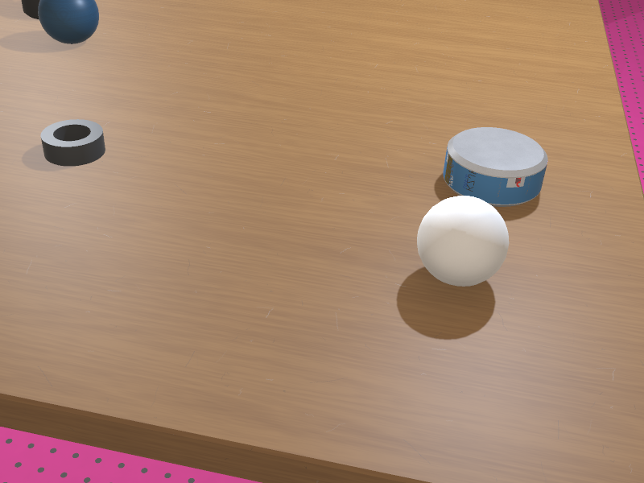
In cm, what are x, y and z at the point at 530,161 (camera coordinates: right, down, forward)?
(17.3, -6.6, 63.9)

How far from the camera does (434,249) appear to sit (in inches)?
20.60

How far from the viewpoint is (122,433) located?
0.445 metres

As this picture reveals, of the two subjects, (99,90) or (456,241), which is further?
(99,90)

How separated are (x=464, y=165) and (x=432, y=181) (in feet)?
0.149

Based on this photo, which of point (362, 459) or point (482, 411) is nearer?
point (362, 459)

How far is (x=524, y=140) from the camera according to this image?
2.196ft

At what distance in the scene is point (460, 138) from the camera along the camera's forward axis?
66.8cm

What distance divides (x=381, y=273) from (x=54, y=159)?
31.0 centimetres

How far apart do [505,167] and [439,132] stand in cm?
13.6

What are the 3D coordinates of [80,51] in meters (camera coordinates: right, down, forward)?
(-0.276, -0.216, 0.880)

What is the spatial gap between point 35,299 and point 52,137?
7.96 inches

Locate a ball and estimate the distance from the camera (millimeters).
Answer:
(463,241), 513 millimeters

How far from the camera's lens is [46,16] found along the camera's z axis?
85.7 centimetres

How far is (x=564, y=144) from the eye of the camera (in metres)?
0.743

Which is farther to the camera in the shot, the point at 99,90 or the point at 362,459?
the point at 99,90

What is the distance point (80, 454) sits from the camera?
151.5 centimetres

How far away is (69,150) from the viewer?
2.169 feet
